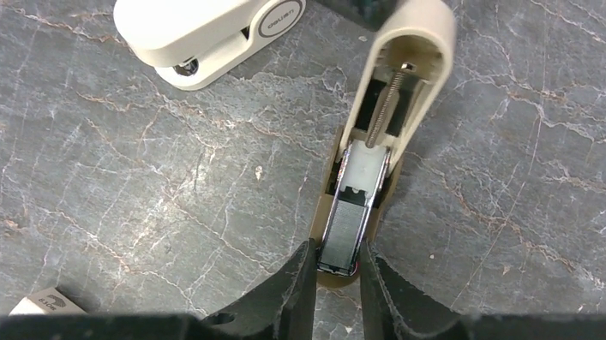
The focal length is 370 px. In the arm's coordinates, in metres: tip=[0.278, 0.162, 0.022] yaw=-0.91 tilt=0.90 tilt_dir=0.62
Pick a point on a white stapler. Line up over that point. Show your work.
White stapler: pixel (193, 38)
Where the gripper would land: (338, 248)
Gap right in the image ≈ -0.050 m
Gap up in the image ≈ 0.074 m
Image right, in the arm's axes = (cos(yaw), sin(yaw)) = (cos(-0.91), sin(-0.91)) = (0.614, -0.790)
Image up, in the arm's axes = (-sin(yaw), cos(yaw)) = (0.790, 0.614)
Move = gap right × image right + gap up × image up = -0.050 × (0.614, -0.790) + 0.074 × (0.790, 0.614) = (0.028, 0.085) m
Target = tip + move = (0.278, 0.162) + (0.028, 0.085) = (0.306, 0.247) m
Length of the move = √(0.028² + 0.085²) = 0.089 m
Already lined up (within 0.02 m)? 0.089 ≥ 0.02, so no
